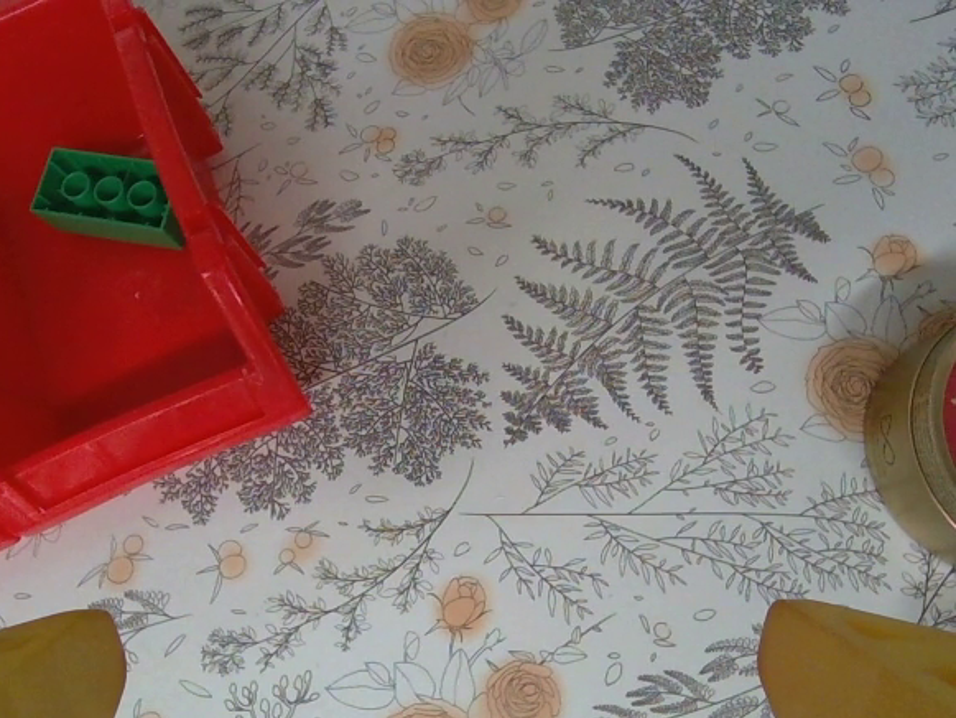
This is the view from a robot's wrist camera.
What is the lateral distance, with direction, from the gripper tips to the tape roll at <915, 432>? Answer in a sentence.
=> My estimate is 16.1 centimeters to the right.
Along the gripper's forward direction, how far do the fingertips have left to the tape roll at <915, 432>? Answer in a sentence.
=> That'd be 11.6 centimeters.
